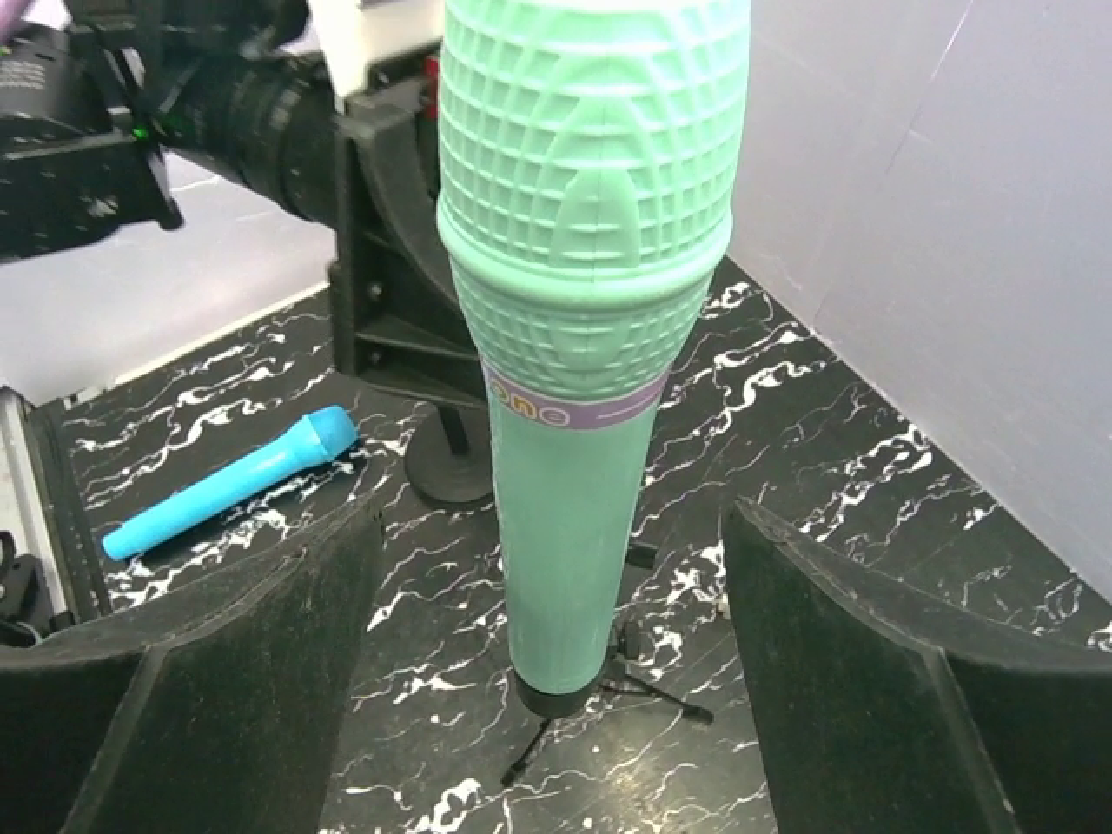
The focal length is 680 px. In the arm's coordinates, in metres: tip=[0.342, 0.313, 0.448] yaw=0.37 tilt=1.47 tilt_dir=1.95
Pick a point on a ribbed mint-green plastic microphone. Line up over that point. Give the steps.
Ribbed mint-green plastic microphone: pixel (574, 263)
Going straight down, the gripper lands at: (550, 514)
Offset right in the image ~ 0.006 m
Offset up in the image ~ 0.002 m
Image right, in the arm's axes = (cos(yaw), sin(yaw)) = (cos(0.37), sin(0.37)) = (0.932, 0.362)
Image up, in the arm's axes = (-sin(yaw), cos(yaw)) = (-0.362, 0.932)
Move = offset right * image right + offset up * image up = 0.006 * (0.932, 0.362) + 0.002 * (-0.362, 0.932) = (0.005, 0.004) m
Target = tip + move = (0.342, 0.313) + (0.005, 0.004) = (0.347, 0.317) m
Length of the move = sqrt(0.005**2 + 0.004**2) = 0.006 m
Lined up before moving (within 0.02 m)? 0.006 < 0.02, so yes
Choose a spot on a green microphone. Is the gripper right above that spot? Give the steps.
Green microphone: pixel (581, 346)
Going straight down, the gripper lands at: (550, 514)
Offset right in the image ~ 0.007 m
Offset up in the image ~ -0.001 m
Image right, in the arm's axes = (cos(yaw), sin(yaw)) = (cos(0.37), sin(0.37)) = (0.932, 0.362)
Image up, in the arm's axes = (-sin(yaw), cos(yaw)) = (-0.362, 0.932)
Move = offset right * image right + offset up * image up = 0.007 * (0.932, 0.362) + (-0.001) * (-0.362, 0.932) = (0.007, 0.002) m
Target = tip + move = (0.342, 0.313) + (0.007, 0.002) = (0.349, 0.315) m
Length of the move = sqrt(0.007**2 + 0.002**2) = 0.007 m
Lined up (within 0.02 m)? 0.007 < 0.02, so yes
